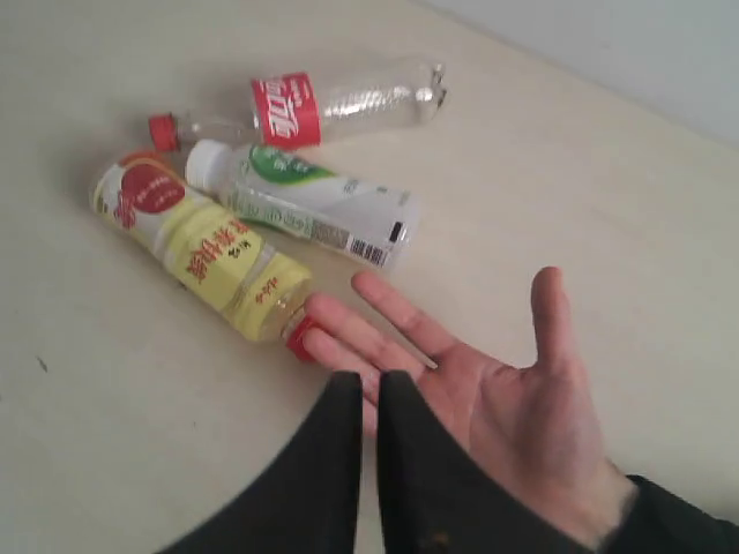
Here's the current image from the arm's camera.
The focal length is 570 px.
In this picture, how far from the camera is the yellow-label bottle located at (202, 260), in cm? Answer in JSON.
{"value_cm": 36.9}
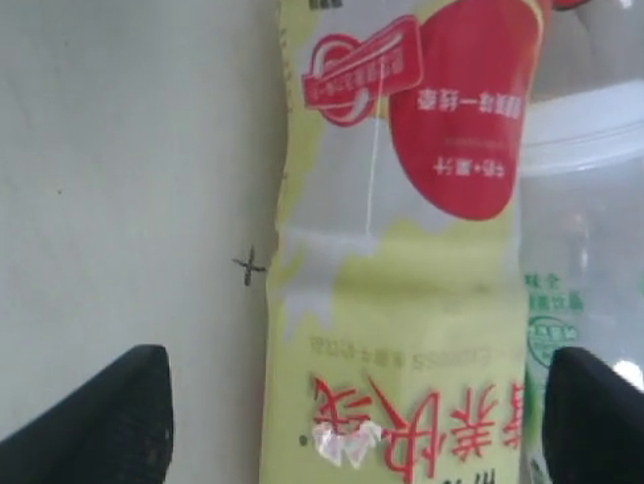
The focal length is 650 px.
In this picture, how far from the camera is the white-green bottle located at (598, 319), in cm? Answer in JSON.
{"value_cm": 14.8}
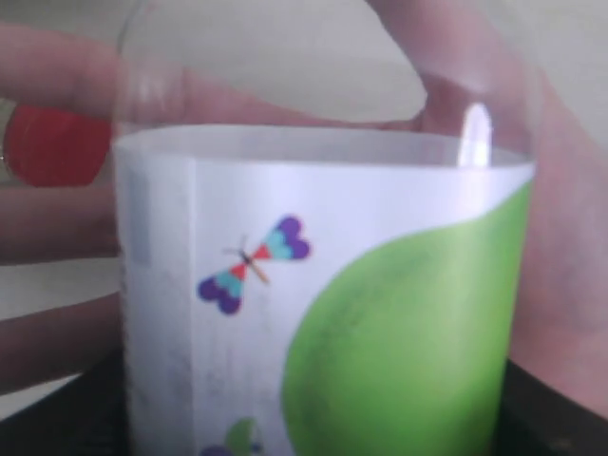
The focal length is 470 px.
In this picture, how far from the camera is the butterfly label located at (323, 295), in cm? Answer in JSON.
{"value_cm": 5.6}
